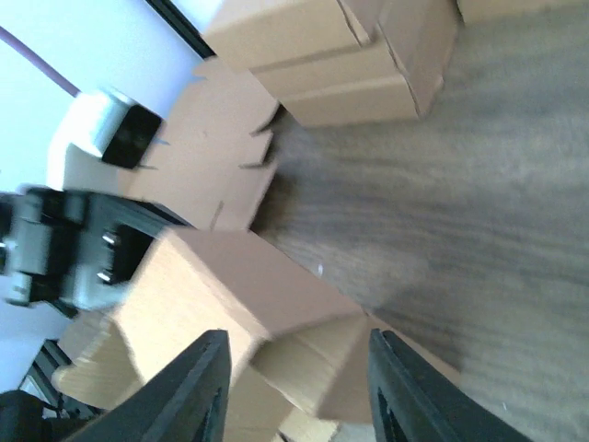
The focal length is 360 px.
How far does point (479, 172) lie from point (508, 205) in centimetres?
4.5

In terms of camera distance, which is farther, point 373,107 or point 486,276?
point 373,107

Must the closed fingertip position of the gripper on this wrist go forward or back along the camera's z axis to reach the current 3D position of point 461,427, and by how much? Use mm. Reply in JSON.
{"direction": "back", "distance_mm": 44}

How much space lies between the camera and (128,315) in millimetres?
167

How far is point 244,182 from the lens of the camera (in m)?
0.55

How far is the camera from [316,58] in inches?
15.20

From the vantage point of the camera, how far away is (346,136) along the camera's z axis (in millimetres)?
468

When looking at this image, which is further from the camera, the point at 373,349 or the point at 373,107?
the point at 373,107

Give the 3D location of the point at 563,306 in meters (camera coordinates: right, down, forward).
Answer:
(0.197, 0.062, 0.259)

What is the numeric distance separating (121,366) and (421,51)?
1.310 feet

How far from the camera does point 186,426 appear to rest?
64mm

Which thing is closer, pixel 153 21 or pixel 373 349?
pixel 373 349

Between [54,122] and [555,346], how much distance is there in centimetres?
81.2

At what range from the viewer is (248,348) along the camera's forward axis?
0.388 feet

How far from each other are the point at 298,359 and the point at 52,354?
70.1cm

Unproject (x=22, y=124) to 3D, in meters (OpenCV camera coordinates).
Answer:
(-0.485, -0.173, 0.638)

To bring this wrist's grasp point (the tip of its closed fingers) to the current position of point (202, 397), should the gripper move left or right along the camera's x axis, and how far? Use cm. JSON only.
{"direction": "left", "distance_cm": 2.0}

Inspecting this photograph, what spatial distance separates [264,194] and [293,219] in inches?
3.01

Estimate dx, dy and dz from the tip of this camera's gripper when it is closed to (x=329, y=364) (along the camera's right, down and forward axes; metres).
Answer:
(0.014, 0.025, 0.053)

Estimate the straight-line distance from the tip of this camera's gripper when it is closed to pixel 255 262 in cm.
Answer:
7.8

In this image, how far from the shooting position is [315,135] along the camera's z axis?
0.51 m

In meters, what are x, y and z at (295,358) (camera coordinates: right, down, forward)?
(0.001, 0.059, 0.154)

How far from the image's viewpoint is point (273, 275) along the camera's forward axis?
0.16 meters

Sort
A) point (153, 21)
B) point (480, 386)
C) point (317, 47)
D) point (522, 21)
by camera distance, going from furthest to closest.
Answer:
point (153, 21)
point (522, 21)
point (317, 47)
point (480, 386)

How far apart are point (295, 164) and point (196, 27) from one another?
0.55m

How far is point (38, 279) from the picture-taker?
191 mm

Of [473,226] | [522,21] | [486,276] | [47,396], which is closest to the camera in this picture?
[486,276]
